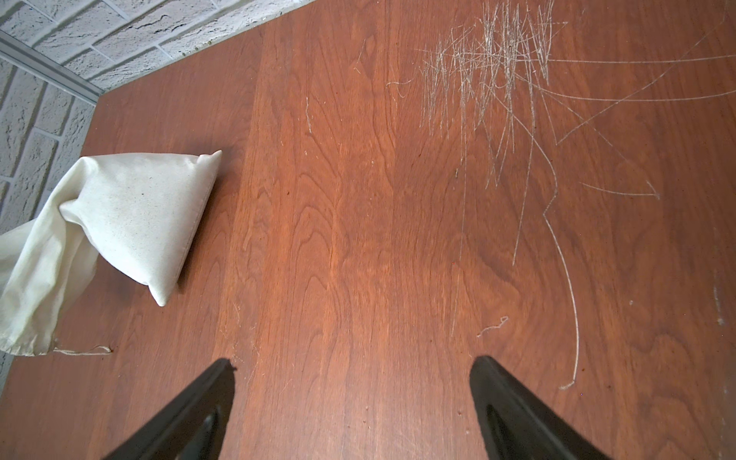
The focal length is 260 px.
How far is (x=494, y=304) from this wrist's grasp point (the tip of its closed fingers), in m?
0.153

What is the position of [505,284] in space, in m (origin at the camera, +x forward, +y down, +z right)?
(0.203, 0.043, 0.119)

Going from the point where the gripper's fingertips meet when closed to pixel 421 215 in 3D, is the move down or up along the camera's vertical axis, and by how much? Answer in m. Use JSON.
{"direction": "up", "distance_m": 0.060}

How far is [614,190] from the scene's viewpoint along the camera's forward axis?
189mm

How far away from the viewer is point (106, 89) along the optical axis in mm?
644

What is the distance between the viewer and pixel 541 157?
0.701 ft

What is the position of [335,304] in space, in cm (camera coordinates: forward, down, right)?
(25.5, 7.2, -1.9)

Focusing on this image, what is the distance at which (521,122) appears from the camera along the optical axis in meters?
0.227

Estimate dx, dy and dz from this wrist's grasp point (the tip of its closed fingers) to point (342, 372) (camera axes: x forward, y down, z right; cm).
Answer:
(14.1, 7.4, -1.2)

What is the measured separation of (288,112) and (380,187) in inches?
6.83

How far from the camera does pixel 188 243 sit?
34.0 cm

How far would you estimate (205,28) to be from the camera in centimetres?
47.4

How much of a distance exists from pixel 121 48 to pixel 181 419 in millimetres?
741

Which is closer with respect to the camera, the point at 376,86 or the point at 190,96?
the point at 376,86

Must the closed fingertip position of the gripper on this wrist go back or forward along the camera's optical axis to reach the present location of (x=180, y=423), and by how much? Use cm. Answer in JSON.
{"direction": "back", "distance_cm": 3.2}

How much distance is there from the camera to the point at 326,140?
309mm

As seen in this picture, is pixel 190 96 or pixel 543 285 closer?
pixel 543 285

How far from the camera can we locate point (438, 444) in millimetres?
195

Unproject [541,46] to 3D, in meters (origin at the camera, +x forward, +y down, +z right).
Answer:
(0.235, -0.152, 0.171)

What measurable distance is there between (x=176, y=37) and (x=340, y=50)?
383 mm

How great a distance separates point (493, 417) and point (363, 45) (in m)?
0.358

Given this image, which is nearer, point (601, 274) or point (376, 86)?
point (601, 274)

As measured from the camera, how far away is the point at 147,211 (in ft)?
1.029

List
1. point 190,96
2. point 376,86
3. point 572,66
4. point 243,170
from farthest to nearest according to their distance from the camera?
point 190,96, point 243,170, point 376,86, point 572,66

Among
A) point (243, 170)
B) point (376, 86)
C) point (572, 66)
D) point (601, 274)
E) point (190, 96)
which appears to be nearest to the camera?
point (601, 274)

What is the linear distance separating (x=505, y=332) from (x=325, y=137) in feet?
0.845

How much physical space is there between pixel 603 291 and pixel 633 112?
131 mm
